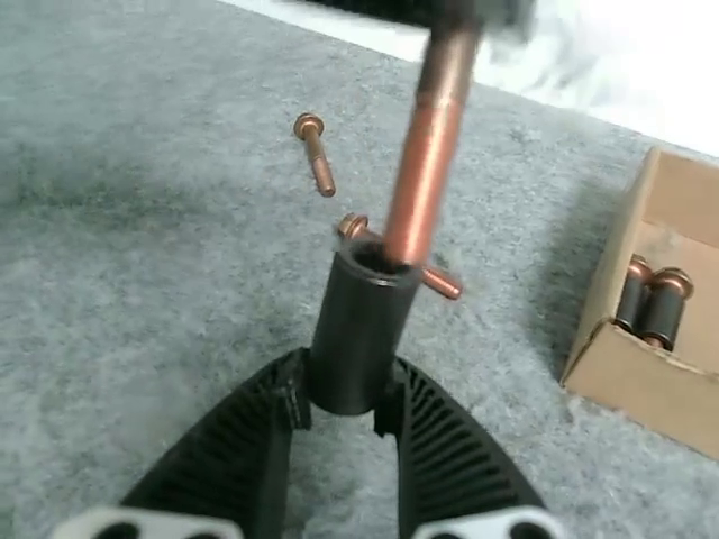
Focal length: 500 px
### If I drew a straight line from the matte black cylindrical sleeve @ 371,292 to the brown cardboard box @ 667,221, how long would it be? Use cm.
roughly 28.6 cm

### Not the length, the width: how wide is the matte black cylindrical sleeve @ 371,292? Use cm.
Approximately 1.8 cm.

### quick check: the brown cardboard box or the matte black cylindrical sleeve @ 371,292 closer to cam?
the matte black cylindrical sleeve

